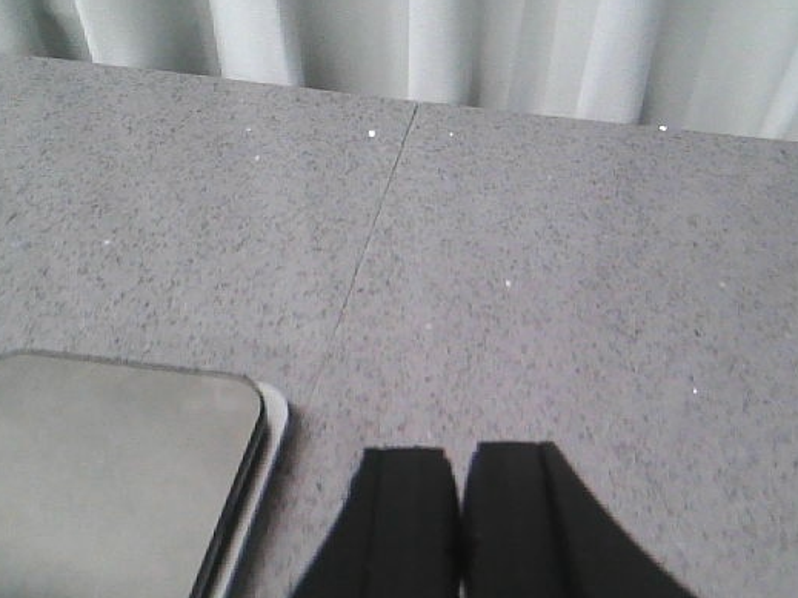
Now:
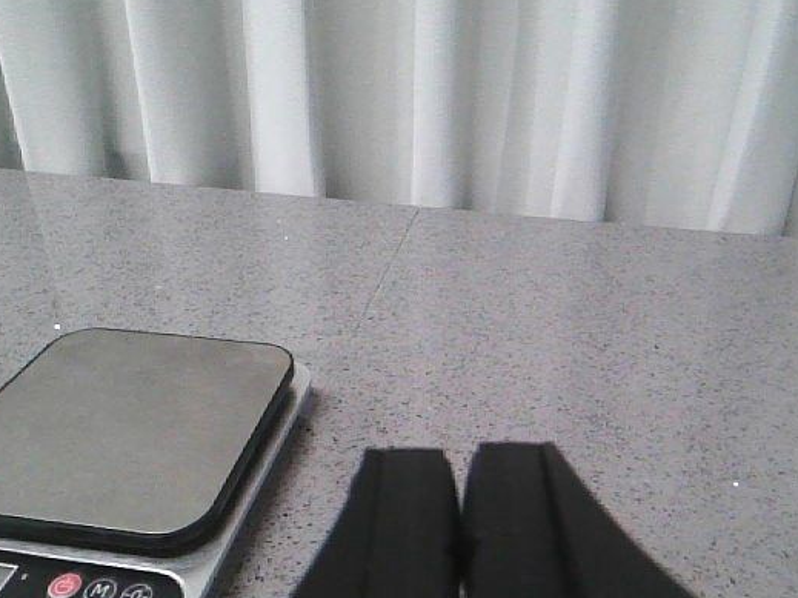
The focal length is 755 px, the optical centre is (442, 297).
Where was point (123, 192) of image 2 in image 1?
[61, 82]
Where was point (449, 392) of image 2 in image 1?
[453, 411]
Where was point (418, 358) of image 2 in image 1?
[417, 357]
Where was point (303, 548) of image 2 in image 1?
out of view
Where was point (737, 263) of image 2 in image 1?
[796, 193]
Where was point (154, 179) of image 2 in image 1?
[96, 57]
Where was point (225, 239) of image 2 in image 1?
[184, 159]
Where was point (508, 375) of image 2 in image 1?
[521, 382]
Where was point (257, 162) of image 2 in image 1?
[219, 39]
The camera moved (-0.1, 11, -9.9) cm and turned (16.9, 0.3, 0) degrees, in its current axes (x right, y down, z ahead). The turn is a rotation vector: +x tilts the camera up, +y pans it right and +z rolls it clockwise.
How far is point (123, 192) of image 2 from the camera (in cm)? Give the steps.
Match in image 1: (61, 82)
Lens distortion: small
Corrected for the turn = (61, 82) rotated by (-16.9, -0.3, 0) degrees = (71, 310)
Disparity in y = 310 − 192 = 118 px
Pixels from centre = 310 − 297 = 13 px
Depth = (focal length × move down − pixels from centre × move ahead) / disparity = (755 × 11 − 13 × (-9.9)) / 118 = (8305 − (-128.7)) / 118 = 8433.7 / 118 = 71.5 cm
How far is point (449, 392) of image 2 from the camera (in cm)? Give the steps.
Match in image 1: (453, 411)
Lens distortion: small
Corrected for the turn = (453, 411) rotated by (-16.9, -0.3, 0) degrees = (450, 657)
Disparity in y = 657 − 392 = 265 px
Pixels from centre = 657 − 297 = 360 px
Depth = (focal length × move down − pixels from centre × move ahead) / disparity = (755 × 11 − 360 × (-9.9)) / 265 = (8305 − (-3564)) / 265 = 11869 / 265 = 44.8 cm
